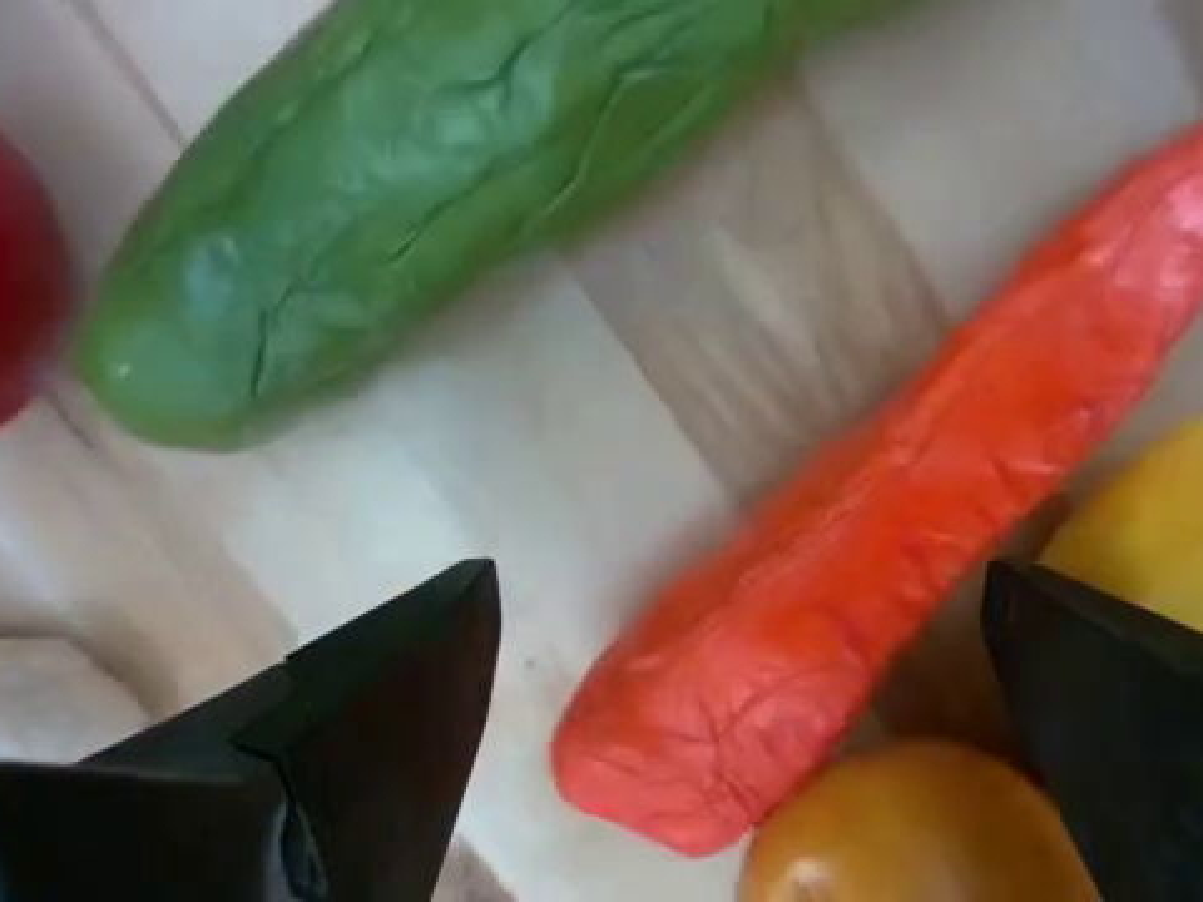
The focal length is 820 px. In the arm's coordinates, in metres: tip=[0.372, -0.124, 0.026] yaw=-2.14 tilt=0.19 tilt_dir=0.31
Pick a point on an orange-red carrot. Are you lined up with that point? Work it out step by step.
Orange-red carrot: pixel (718, 702)
Going straight down, the gripper lands at: (744, 589)
Error right in the image ≈ -0.004 m
Error up in the image ≈ -0.018 m
Image right, in the arm's axes = (cos(yaw), sin(yaw)) = (cos(-2.14), sin(-2.14)) = (-0.539, -0.842)
Image up, in the arm's axes = (-sin(yaw), cos(yaw)) = (0.842, -0.539)
Move = error right × image right + error up × image up = -0.004 × (-0.539, -0.842) + (-0.018) × (0.842, -0.539) = (-0.013, 0.013) m
Goal = tip + move = (0.372, -0.124) + (-0.013, 0.013) = (0.359, -0.111) m
Length of the move = √((-0.013)² + 0.013²) = 0.018 m
Lined up (within 0.02 m)? 0.018 < 0.02, so yes
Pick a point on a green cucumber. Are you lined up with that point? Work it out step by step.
Green cucumber: pixel (449, 124)
Going straight down, the gripper lands at: (744, 589)
Error right in the image ≈ -0.032 m
Error up in the image ≈ 0.059 m
Image right, in the arm's axes = (cos(yaw), sin(yaw)) = (cos(-2.14), sin(-2.14)) = (-0.539, -0.842)
Image up, in the arm's axes = (-sin(yaw), cos(yaw)) = (0.842, -0.539)
Move = error right × image right + error up × image up = -0.032 × (-0.539, -0.842) + 0.059 × (0.842, -0.539) = (0.067, -0.005) m
Goal = tip + move = (0.372, -0.124) + (0.067, -0.005) = (0.439, -0.129) m
Length of the move = √(0.067² + (-0.005)²) = 0.067 m
Lined up (within 0.02 m)? 0.067 ≥ 0.02, so no
